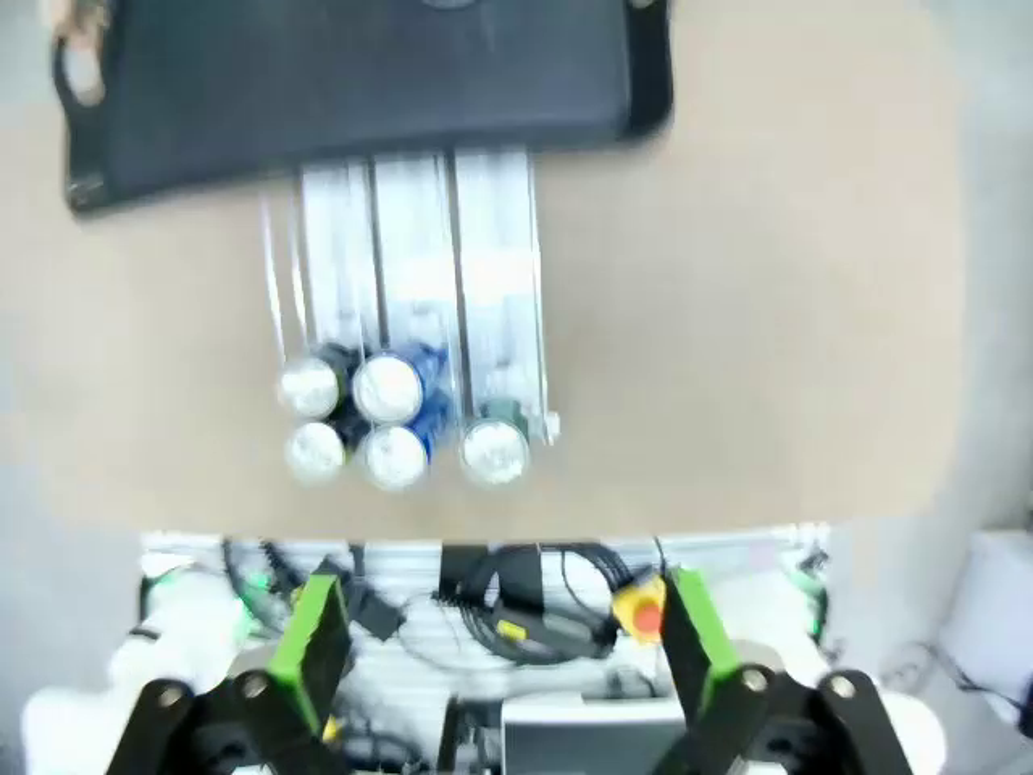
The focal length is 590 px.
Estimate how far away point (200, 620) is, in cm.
72.3
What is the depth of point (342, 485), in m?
0.602
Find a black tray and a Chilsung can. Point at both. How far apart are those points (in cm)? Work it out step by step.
Black tray: pixel (223, 89), depth ≈ 46.4 cm
Chilsung can: pixel (393, 383), depth ≈ 42.2 cm
Gap across the image ≈ 34.9 cm
Depth gap = 46.4 − 42.2 = 4.2 cm
Straight-line distance = √(gap across the image² + depth gap²) = √(34.9² + 4.2²) = 35.2 cm
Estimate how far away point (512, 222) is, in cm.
51.6
